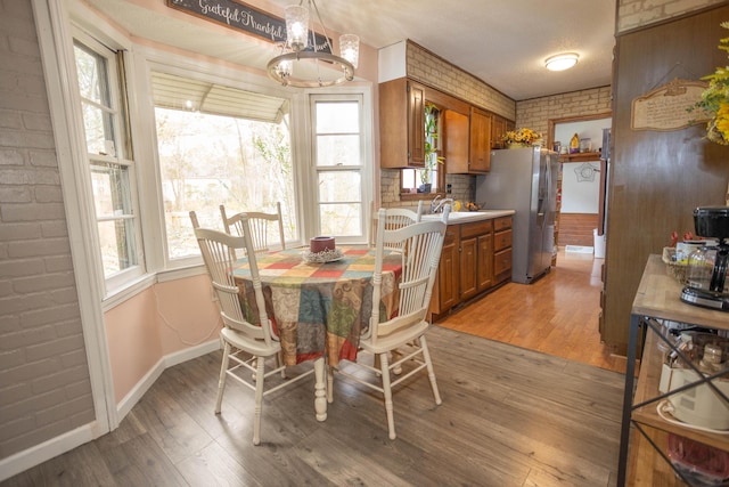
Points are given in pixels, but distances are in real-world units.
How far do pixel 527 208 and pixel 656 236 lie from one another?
2100mm

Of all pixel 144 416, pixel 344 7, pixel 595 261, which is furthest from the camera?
pixel 595 261

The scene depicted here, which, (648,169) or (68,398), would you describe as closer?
(68,398)

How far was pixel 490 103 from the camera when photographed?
16.1 feet

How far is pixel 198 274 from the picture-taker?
254 cm

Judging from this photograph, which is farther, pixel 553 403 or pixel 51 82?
pixel 553 403

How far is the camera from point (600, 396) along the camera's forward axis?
1.94 m

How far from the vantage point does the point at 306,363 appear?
2.44 metres

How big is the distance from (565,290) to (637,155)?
7.33ft

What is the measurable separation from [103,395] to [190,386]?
1.65ft

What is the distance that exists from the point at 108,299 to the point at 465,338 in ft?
7.93

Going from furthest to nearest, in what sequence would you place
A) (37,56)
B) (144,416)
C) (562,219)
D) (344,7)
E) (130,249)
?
1. (562,219)
2. (344,7)
3. (130,249)
4. (144,416)
5. (37,56)

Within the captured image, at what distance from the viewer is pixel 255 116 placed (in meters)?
2.94

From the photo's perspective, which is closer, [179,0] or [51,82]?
[51,82]

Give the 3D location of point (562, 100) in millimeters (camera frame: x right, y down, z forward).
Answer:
(3104, -2236, 5379)

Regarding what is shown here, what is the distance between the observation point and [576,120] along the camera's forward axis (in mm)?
5270

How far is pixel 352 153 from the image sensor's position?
131 inches

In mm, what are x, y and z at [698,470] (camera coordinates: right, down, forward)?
(1094, 742, 1121)

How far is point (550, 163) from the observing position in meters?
4.46

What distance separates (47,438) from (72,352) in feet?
1.27

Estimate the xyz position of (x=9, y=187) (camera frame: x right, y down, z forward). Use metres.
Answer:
(-1.48, -0.23, 1.43)

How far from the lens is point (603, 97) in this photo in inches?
200

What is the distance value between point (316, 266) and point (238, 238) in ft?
1.69
